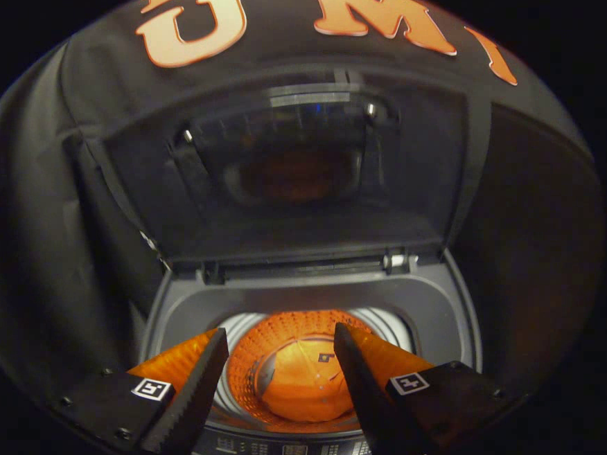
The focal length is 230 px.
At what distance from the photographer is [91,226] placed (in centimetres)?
46.4

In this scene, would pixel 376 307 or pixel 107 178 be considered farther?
pixel 107 178

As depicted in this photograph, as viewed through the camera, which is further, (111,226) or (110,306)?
(111,226)

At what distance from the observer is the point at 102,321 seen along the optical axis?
0.382 meters

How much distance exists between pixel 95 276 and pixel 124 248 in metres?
0.171

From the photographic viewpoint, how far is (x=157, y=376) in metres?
0.065

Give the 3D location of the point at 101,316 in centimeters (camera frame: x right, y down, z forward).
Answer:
(-55.8, 27.4, 39.3)

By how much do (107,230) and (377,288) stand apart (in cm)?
77.5

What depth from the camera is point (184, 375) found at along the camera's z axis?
0.073 m

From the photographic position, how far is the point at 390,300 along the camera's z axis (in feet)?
1.160

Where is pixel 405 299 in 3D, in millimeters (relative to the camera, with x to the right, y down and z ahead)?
(176, 134, 338)

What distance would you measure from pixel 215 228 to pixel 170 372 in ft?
1.004

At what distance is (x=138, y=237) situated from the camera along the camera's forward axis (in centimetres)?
63.5

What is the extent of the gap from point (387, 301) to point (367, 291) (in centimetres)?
5.7

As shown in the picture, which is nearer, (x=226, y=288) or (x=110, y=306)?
(x=226, y=288)

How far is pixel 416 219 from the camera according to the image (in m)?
0.333

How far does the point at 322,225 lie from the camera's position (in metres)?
0.345
